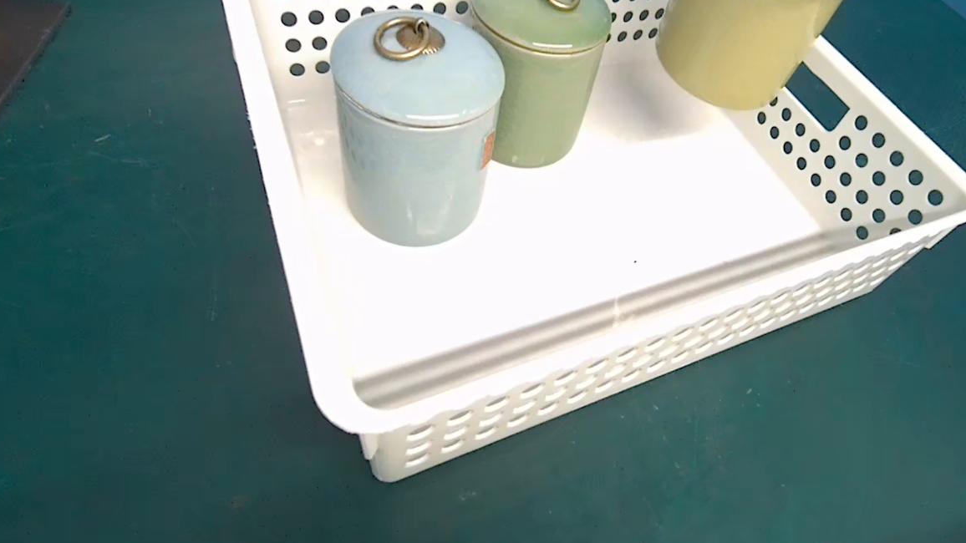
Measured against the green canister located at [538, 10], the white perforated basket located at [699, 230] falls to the right in the image.
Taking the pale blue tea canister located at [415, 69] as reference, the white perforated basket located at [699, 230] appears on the right side in the photo.
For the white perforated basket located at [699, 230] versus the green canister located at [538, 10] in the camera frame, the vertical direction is down.
